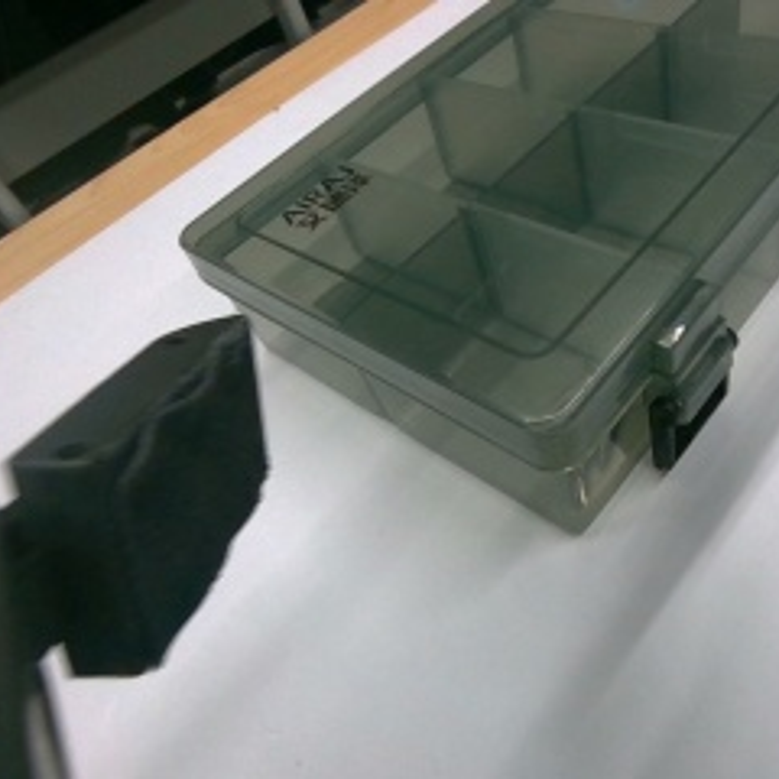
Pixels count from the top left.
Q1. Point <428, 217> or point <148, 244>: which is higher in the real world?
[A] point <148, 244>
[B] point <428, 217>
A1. B

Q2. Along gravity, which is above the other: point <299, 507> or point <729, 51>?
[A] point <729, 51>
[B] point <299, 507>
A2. A

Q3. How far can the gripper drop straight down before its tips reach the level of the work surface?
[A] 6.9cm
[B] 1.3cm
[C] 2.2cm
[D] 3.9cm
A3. A

